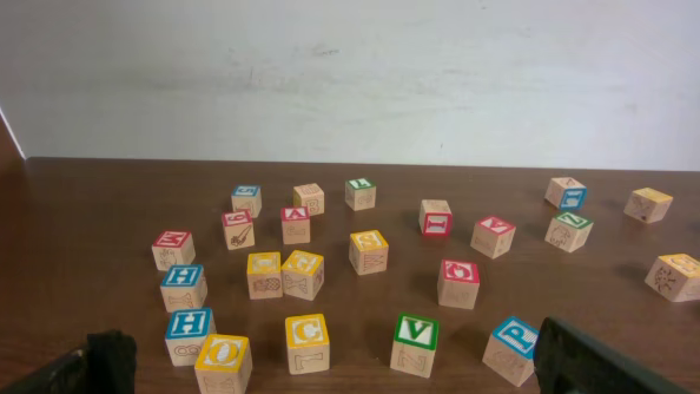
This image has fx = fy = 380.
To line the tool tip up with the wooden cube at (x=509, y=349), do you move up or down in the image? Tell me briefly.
Down.
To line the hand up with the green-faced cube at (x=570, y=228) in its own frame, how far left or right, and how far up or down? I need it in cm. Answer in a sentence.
It's 26.6 centimeters right and 12.3 centimeters down in the gripper's frame.
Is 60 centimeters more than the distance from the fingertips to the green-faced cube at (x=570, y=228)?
Yes.
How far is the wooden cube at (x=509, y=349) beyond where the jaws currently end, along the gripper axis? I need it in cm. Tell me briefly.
Approximately 13.0 centimeters.
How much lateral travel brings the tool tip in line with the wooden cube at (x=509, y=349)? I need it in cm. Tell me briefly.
About 13.2 centimeters right, I think.
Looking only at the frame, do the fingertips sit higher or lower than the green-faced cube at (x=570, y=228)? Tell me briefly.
The fingertips are lower in the frame.
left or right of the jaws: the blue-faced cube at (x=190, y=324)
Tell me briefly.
Left, judging by the image.
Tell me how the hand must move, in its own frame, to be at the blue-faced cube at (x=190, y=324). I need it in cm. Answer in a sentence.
It's 10.0 centimeters left, 12.9 centimeters down and 14.9 centimeters forward in the gripper's frame.
